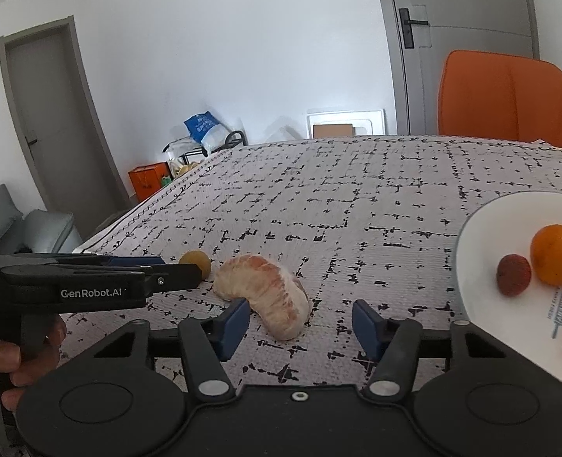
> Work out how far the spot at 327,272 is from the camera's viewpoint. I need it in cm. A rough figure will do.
21 cm.
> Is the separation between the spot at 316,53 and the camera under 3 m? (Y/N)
Y
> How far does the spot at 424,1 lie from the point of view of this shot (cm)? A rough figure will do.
About 102 cm.
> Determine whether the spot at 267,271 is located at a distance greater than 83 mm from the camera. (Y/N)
Y
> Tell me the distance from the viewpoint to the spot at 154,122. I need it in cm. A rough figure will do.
Somewhere near 212 cm.
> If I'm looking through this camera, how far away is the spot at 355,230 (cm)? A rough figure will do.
About 24 cm from the camera.
